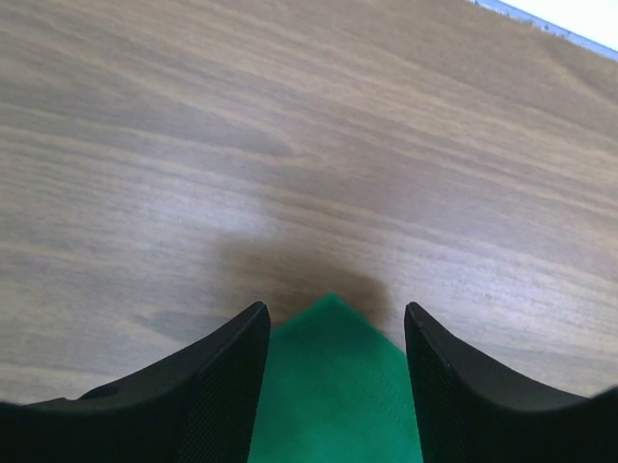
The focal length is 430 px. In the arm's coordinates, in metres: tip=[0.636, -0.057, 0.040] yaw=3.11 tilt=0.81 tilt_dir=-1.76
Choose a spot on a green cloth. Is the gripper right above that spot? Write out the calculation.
Green cloth: at (335, 450)
Going straight down, the gripper lands at: (330, 307)
Offset right in the picture ~ 0.001 m
Offset up in the picture ~ -0.058 m
Picture right, in the arm's axes = (cos(yaw), sin(yaw)) = (cos(3.11), sin(3.11)) = (-1.000, 0.032)
Picture up, in the arm's axes = (-sin(yaw), cos(yaw)) = (-0.032, -1.000)
Move = offset right * picture right + offset up * picture up = 0.001 * (-1.000, 0.032) + (-0.058) * (-0.032, -1.000) = (0.001, 0.058) m
New position = tip + move = (0.636, -0.057) + (0.001, 0.058) = (0.637, 0.001) m
Distance to move = sqrt(0.001**2 + 0.058**2) = 0.058 m
Lined up (within 0.02 m)? 0.058 >= 0.02, so no
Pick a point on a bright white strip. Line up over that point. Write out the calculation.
Bright white strip: at (597, 16)
Going straight down, the gripper lands at: (330, 307)
Offset right in the picture ~ 0.112 m
Offset up in the picture ~ 0.116 m
Picture right, in the arm's axes = (cos(yaw), sin(yaw)) = (cos(3.11), sin(3.11)) = (-1.000, 0.032)
Picture up, in the arm's axes = (-sin(yaw), cos(yaw)) = (-0.032, -1.000)
Move = offset right * picture right + offset up * picture up = 0.112 * (-1.000, 0.032) + 0.116 * (-0.032, -1.000) = (-0.116, -0.112) m
New position = tip + move = (0.636, -0.057) + (-0.116, -0.112) = (0.520, -0.169) m
Distance to move = sqrt((-0.116)**2 + (-0.112)**2) = 0.161 m
Already lined up (within 0.02 m)? 0.161 >= 0.02, so no
